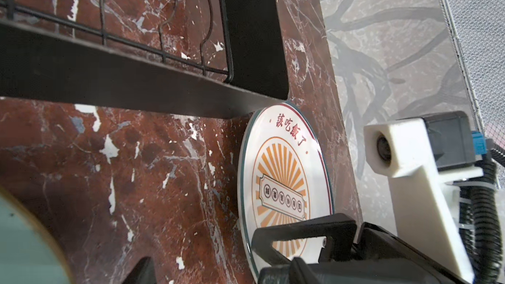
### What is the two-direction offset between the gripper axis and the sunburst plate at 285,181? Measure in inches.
Go 2.7 in to the right and 3.2 in down.

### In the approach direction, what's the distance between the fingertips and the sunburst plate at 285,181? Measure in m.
0.162 m along the approach axis.

